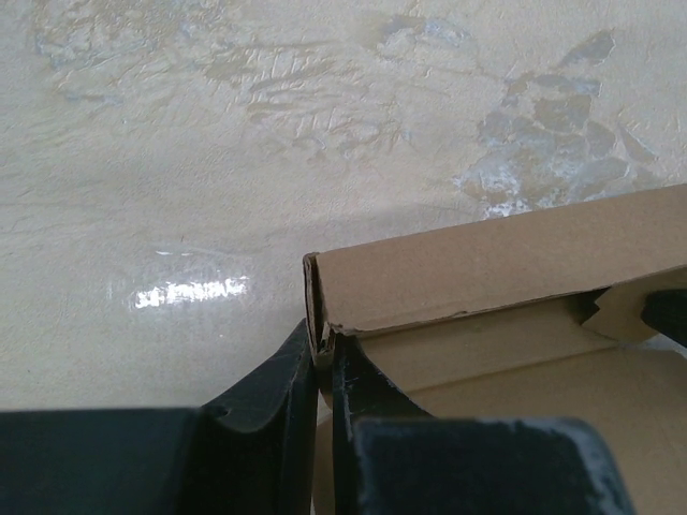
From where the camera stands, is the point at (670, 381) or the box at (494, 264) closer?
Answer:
The box at (494, 264).
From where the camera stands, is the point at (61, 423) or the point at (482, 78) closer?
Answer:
The point at (61, 423).
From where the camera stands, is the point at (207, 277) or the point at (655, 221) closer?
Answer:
The point at (655, 221).
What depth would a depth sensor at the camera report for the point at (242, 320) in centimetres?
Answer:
Around 17.4 centimeters.
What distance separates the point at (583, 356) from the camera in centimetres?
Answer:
Around 17.5 centimeters.
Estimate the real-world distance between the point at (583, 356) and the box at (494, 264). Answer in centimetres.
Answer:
Around 10.3 centimeters.
